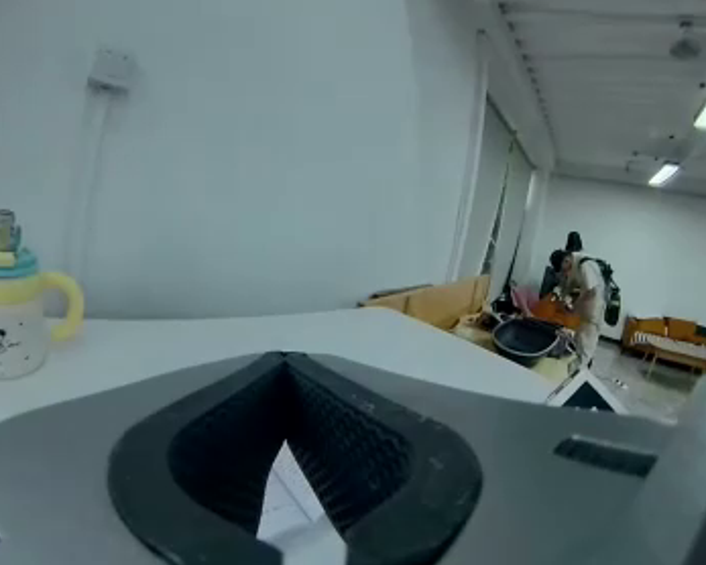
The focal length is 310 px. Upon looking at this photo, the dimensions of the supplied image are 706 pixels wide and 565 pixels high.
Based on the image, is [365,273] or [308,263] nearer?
[308,263]

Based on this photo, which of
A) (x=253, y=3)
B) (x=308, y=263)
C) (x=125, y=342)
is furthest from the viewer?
(x=308, y=263)

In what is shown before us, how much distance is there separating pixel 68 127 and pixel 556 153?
564.5cm

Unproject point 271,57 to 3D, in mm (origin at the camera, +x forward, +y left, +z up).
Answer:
(638, 189, 581)

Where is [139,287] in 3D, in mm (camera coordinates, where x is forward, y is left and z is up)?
(584, 467, -32)

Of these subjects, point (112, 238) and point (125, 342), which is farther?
point (112, 238)

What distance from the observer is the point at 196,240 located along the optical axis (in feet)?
2.153

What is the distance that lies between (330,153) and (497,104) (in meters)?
2.819

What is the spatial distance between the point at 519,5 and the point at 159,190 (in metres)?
2.657

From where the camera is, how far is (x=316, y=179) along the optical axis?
89.4cm

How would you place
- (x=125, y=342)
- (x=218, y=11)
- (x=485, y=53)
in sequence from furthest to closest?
(x=485, y=53) → (x=218, y=11) → (x=125, y=342)

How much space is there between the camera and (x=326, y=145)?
0.882 metres

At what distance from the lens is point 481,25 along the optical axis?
166.0cm

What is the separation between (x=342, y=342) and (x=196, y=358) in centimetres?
32.8

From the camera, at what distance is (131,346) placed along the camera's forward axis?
43.7 cm

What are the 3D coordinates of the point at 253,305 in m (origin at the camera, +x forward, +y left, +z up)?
(0.854, 0.279, -0.074)

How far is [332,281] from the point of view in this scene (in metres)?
1.102

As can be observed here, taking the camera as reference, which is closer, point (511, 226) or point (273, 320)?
point (273, 320)

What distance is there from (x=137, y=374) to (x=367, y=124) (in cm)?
101.1

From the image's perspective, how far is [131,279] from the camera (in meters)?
0.564

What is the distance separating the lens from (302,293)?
99.8cm

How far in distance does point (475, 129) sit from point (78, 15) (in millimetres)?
2106

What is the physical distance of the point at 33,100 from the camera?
29.2cm
